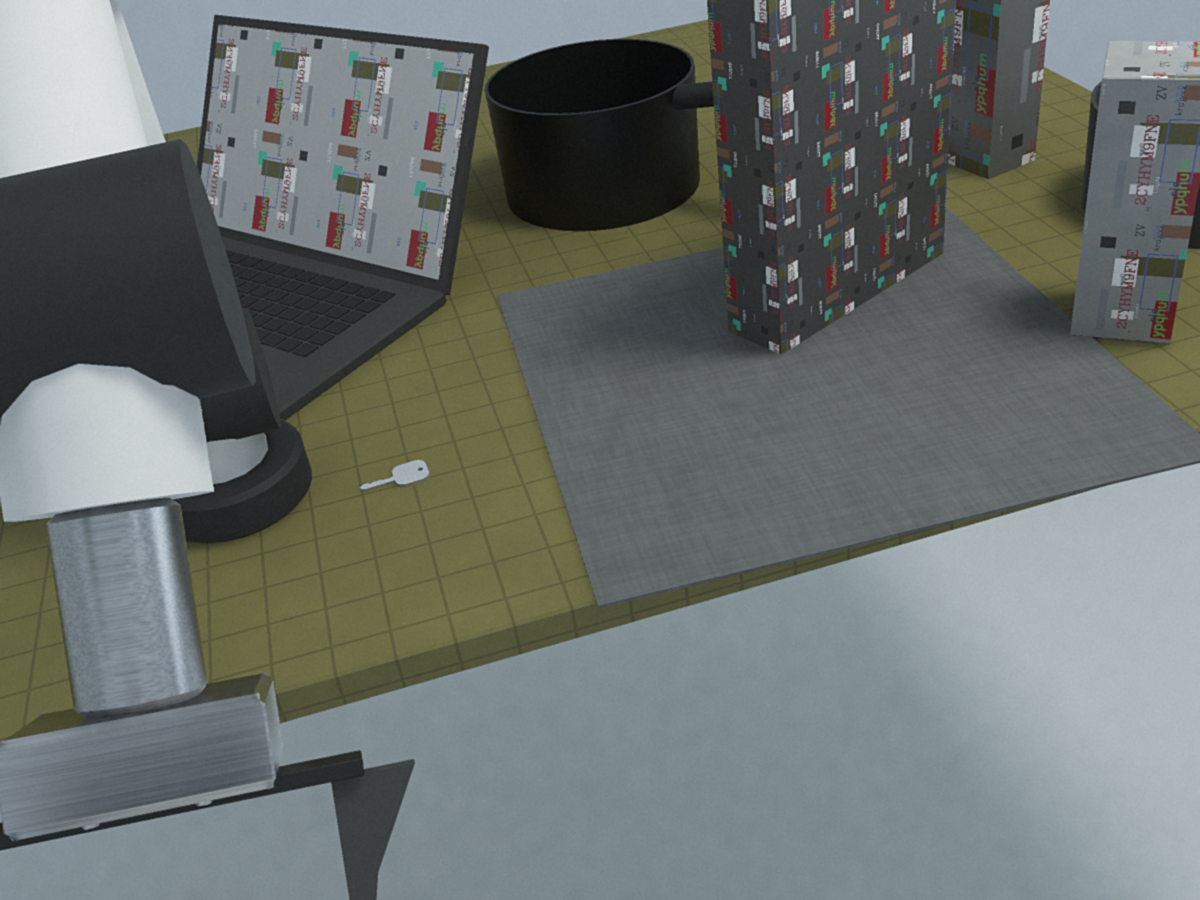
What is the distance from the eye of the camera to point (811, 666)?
6.139ft

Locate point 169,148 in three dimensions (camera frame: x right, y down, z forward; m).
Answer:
(-0.138, -0.096, 0.392)

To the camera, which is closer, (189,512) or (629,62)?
(189,512)

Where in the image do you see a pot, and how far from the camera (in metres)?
[600, 147], 1.099 metres

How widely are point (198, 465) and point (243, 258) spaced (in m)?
0.810

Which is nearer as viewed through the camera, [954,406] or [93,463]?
[93,463]

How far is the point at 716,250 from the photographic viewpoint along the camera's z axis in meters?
1.084

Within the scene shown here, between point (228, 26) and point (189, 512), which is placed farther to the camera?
point (228, 26)

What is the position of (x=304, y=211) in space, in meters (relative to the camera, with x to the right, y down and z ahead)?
(-0.276, -0.223, 1.146)

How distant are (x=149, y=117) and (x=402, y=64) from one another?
1.301ft

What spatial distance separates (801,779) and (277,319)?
102.9cm

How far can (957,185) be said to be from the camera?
113.7cm

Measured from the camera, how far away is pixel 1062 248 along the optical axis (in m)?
1.020

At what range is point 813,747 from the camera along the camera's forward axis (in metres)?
1.747

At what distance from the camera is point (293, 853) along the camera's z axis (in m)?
1.705

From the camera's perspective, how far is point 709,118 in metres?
1.340

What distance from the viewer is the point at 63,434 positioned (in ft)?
1.229

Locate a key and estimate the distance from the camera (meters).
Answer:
(403, 476), 0.863 meters

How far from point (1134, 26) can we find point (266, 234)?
2.957 m
